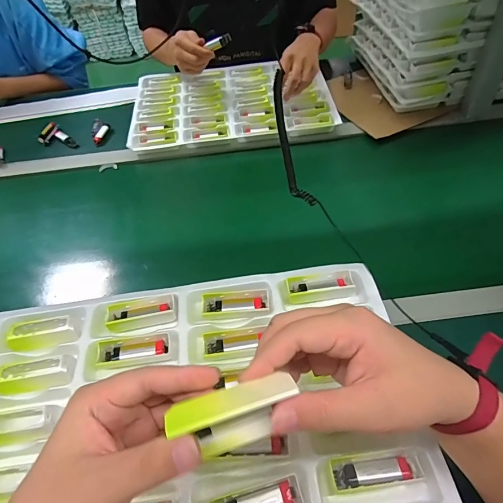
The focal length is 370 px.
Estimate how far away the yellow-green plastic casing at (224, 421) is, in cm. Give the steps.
Endpoints: (165, 434), (299, 391)
Real size ≈ 8.4 cm
Size in the image = √((299 - 165)² + (434 - 391)²) = 141 px
Distance = focal length × real size / size in the image = 370 × 8.4 / 141 = 22.0 cm
